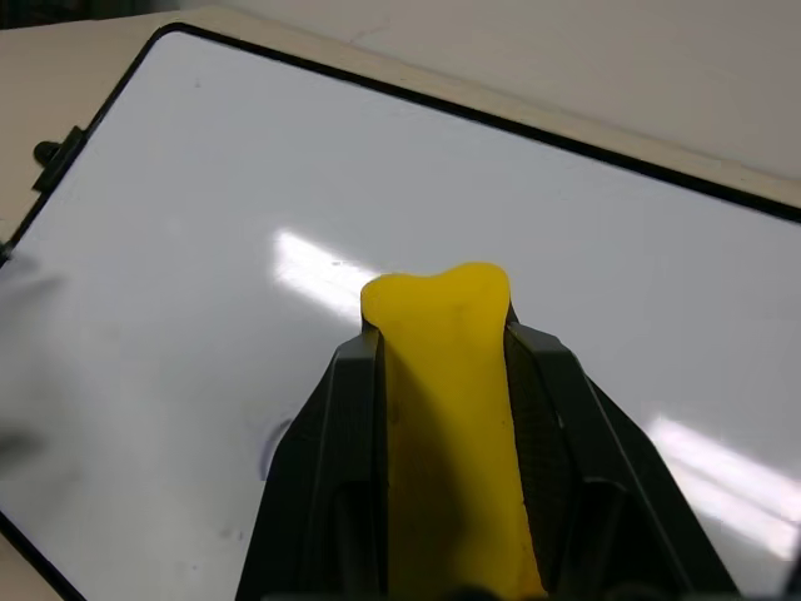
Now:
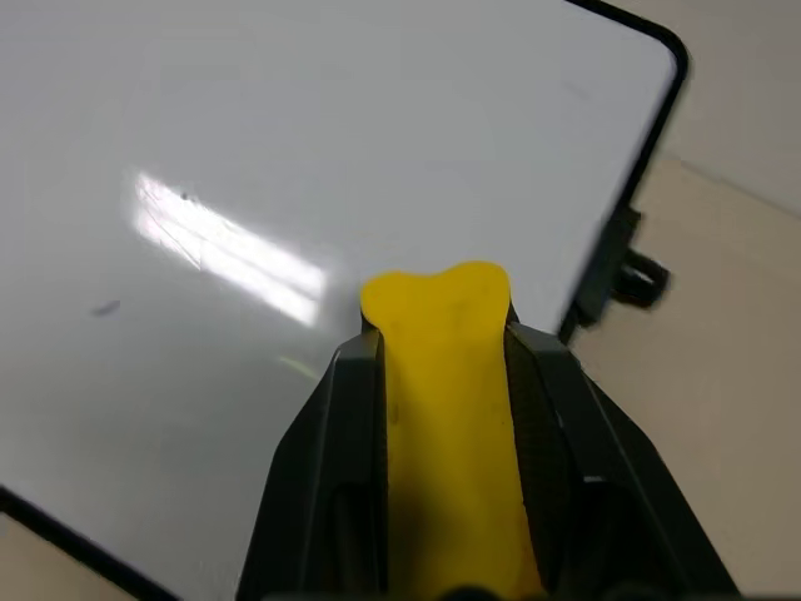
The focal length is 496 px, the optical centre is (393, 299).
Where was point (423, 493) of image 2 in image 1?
moved
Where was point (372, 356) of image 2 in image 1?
on the gripper
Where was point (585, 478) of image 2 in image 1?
on the gripper
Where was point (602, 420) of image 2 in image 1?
on the gripper
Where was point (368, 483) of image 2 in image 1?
on the gripper
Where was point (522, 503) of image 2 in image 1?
on the gripper
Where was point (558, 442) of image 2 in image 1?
on the gripper
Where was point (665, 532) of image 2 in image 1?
on the gripper
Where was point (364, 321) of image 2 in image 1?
on the gripper
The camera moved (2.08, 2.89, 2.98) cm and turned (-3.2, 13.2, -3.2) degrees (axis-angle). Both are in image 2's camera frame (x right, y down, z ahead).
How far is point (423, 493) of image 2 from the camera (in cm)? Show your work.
In image 1: it moved, so can't triangulate
Estimated depth ≈ 8.5 cm
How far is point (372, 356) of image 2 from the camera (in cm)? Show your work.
In image 1: it moves with the camera, so can't triangulate
Estimated depth ≈ 8.3 cm
